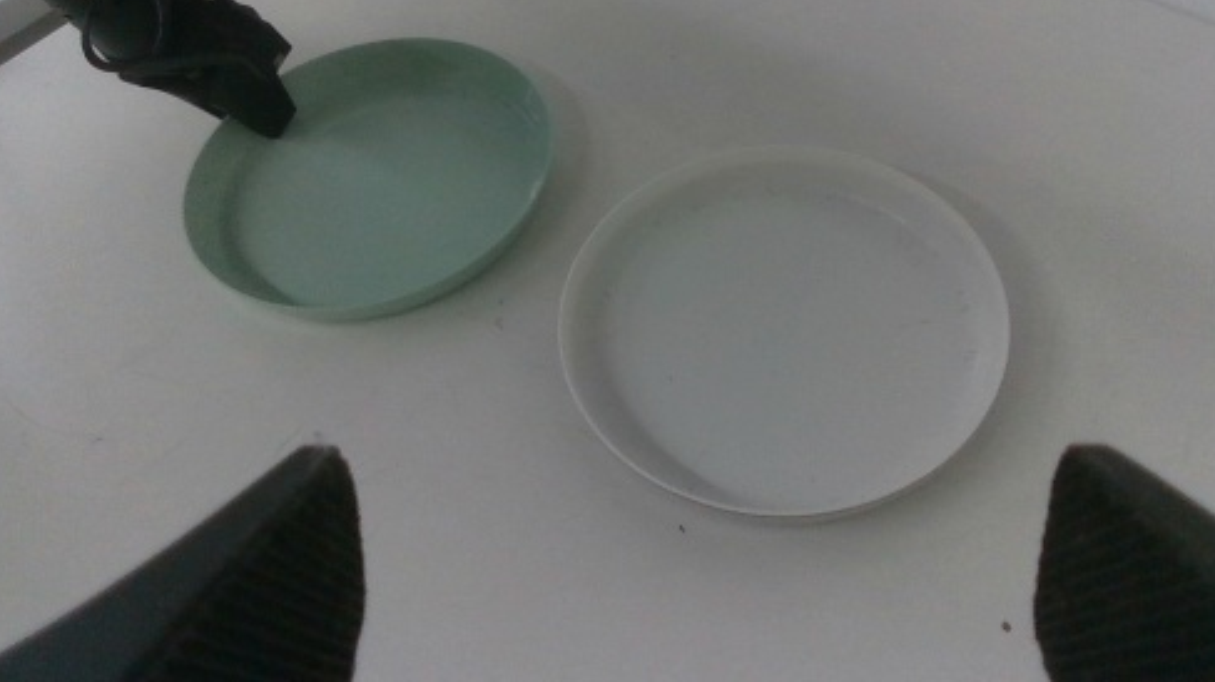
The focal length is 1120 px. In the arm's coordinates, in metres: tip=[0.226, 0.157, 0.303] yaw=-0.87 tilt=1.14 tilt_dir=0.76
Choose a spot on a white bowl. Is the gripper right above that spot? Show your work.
White bowl: pixel (788, 324)
Going straight down, the gripper lands: below the picture
Error right in the picture ≈ 0.026 m
Error up in the picture ≈ 0.259 m
Picture right, in the arm's axes = (cos(yaw), sin(yaw)) = (cos(-0.87), sin(-0.87)) = (0.645, -0.764)
Picture up, in the arm's axes = (-sin(yaw), cos(yaw)) = (0.764, 0.645)
Move = error right * picture right + error up * picture up = 0.026 * (0.645, -0.764) + 0.259 * (0.764, 0.645) = (0.215, 0.147) m
Target = tip + move = (0.226, 0.157) + (0.215, 0.147) = (0.441, 0.304) m
Distance to move = sqrt(0.215^2 + 0.147^2) = 0.260 m
Lined up (within 0.02 m)? 0.260 >= 0.02, so no
